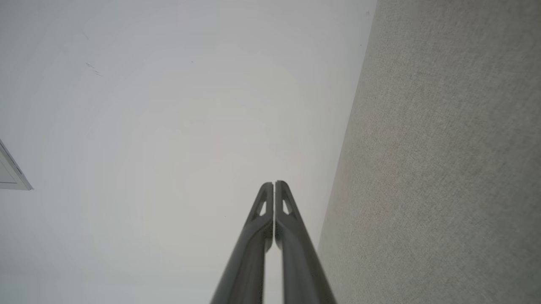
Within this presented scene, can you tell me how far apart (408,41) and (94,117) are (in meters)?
0.648

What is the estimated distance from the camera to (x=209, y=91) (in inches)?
19.80

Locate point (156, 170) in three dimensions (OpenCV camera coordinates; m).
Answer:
(-0.315, 0.050, 0.579)

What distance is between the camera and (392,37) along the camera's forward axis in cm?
25.6

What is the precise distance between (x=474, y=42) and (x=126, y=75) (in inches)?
23.22

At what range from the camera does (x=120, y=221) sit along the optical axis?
629 mm

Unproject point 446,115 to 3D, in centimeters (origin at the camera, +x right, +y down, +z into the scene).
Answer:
(14.2, -3.0, 16.4)

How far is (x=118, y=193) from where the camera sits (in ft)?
1.957

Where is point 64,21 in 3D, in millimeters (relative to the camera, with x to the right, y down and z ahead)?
(-438, -282, 420)

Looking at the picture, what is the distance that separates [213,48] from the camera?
1.534 ft

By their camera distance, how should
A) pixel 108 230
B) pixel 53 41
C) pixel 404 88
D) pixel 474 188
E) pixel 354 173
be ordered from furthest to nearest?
pixel 108 230 → pixel 53 41 → pixel 354 173 → pixel 404 88 → pixel 474 188

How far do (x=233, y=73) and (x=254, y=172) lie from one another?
0.886 feet

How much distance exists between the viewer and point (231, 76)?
49.1 cm

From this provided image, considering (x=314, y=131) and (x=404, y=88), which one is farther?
(x=314, y=131)

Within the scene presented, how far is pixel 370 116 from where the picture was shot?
29.7cm

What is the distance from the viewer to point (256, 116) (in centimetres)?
53.2

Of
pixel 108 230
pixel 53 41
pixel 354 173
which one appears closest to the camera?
pixel 354 173

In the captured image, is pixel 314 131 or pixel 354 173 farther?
pixel 314 131

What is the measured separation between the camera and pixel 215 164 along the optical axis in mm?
582

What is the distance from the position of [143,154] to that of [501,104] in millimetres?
649

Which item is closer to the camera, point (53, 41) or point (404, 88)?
point (404, 88)

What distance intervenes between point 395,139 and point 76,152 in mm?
721

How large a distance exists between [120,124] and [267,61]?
39.9cm
